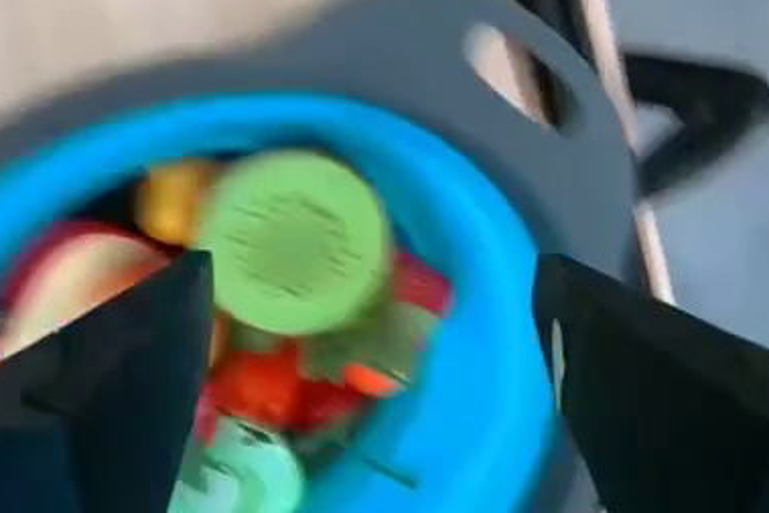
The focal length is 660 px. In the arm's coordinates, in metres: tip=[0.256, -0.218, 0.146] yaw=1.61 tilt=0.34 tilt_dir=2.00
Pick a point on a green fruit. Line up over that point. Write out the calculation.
Green fruit: at (291, 240)
Going straight down, the gripper lands at: (291, 197)
Offset right in the image ≈ 0.000 m
Offset up in the image ≈ -0.011 m
Image right, in the arm's axes = (cos(yaw), sin(yaw)) = (cos(1.61), sin(1.61)) = (-0.039, 0.999)
Image up, in the arm's axes = (-sin(yaw), cos(yaw)) = (-0.999, -0.039)
Move = offset right × image right + offset up × image up = 0.000 × (-0.039, 0.999) + (-0.011) × (-0.999, -0.039) = (0.011, 0.000) m
Target = tip + move = (0.256, -0.218) + (0.011, 0.000) = (0.267, -0.218) m
Distance to move = √(0.011² + 0.000²) = 0.011 m
Lined up already (within 0.02 m)? 0.011 < 0.02, so yes
